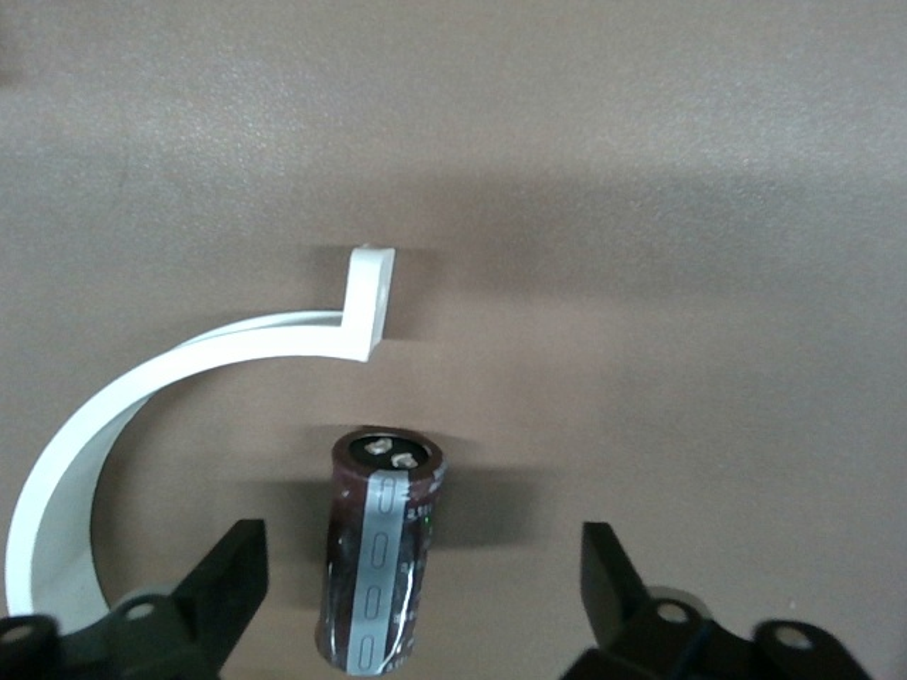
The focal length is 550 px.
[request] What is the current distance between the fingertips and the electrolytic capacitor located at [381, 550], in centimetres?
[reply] 3 cm
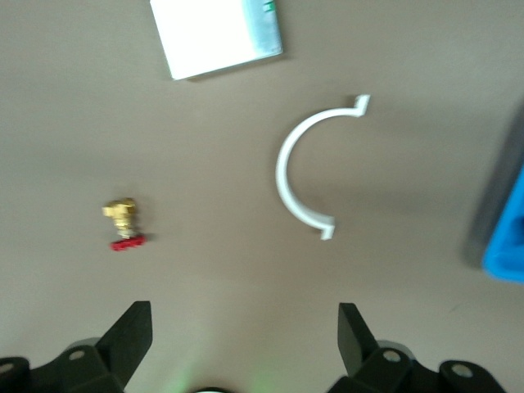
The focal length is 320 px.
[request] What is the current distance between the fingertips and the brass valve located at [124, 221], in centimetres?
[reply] 37 cm
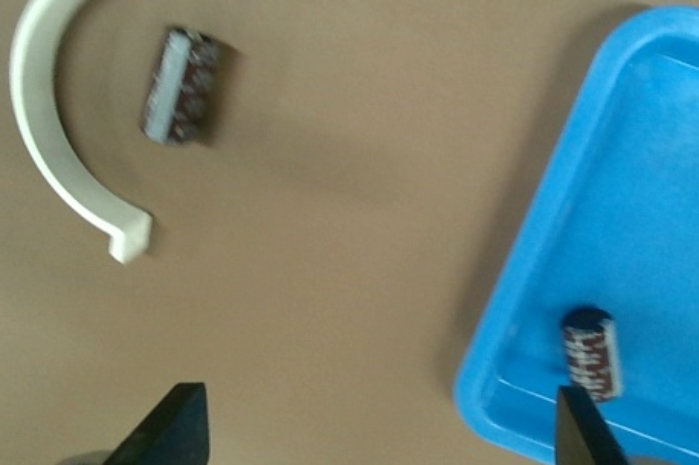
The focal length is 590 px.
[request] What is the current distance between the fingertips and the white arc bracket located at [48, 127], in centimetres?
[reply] 31 cm
